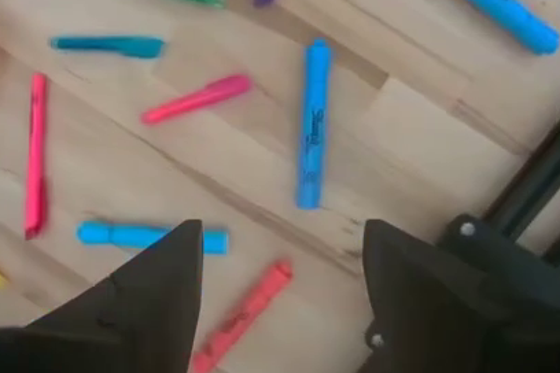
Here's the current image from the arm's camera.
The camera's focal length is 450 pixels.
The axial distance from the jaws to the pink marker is 23.2 centimeters.
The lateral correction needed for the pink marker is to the left.
